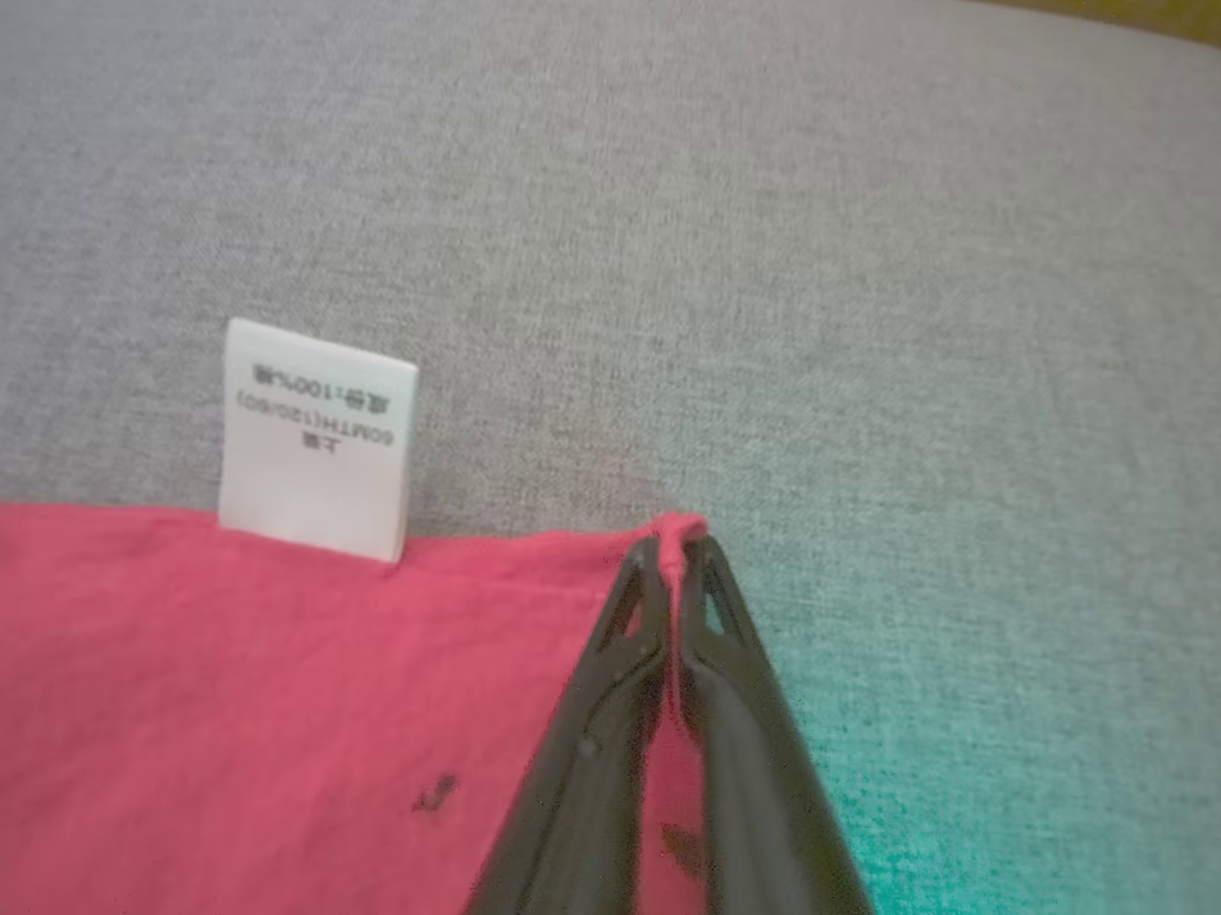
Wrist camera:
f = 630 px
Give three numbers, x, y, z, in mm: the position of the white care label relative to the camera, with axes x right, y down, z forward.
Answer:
(-47, -15, 86)
